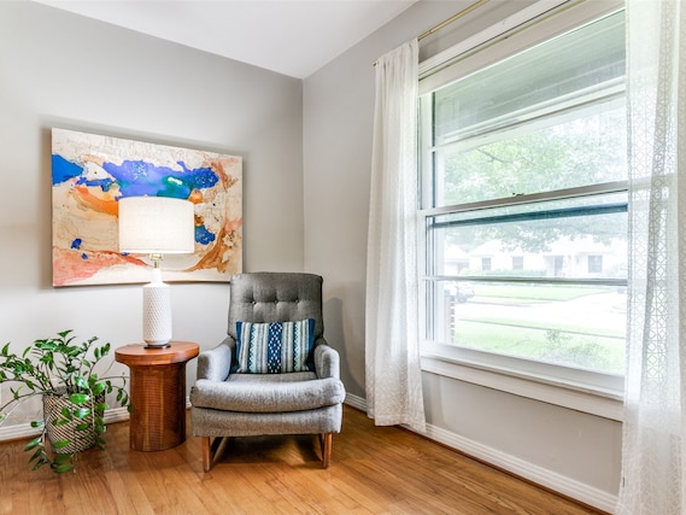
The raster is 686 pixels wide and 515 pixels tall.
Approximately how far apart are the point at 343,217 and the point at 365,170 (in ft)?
1.38

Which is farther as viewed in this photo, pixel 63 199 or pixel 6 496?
pixel 63 199

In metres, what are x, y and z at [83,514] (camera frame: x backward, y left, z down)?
(-1.74, 1.06, 1.05)

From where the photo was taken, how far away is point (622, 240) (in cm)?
179

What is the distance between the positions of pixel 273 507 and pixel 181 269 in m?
1.82

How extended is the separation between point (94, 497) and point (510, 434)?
1950 mm

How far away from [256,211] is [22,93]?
1.64m

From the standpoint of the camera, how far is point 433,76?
8.28 feet

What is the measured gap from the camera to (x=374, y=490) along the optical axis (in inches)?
76.7

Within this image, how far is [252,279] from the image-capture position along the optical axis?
2842mm

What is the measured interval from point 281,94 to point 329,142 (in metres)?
0.66

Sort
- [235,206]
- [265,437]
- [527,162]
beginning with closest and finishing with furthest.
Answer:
[527,162], [265,437], [235,206]

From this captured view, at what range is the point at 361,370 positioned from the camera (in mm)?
3107

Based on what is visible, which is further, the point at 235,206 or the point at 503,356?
the point at 235,206

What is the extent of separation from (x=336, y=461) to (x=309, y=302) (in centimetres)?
101

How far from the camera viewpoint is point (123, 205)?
7.80ft

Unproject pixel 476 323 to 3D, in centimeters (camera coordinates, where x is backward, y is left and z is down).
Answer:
(-239, -75, 37)

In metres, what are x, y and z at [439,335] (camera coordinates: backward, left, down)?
(-2.58, -0.58, 0.47)

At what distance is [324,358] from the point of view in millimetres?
2351

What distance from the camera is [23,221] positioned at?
2.54 metres

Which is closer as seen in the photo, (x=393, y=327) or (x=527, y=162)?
(x=527, y=162)

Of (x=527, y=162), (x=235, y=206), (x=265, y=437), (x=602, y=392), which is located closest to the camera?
(x=602, y=392)

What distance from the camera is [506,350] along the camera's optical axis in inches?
88.1
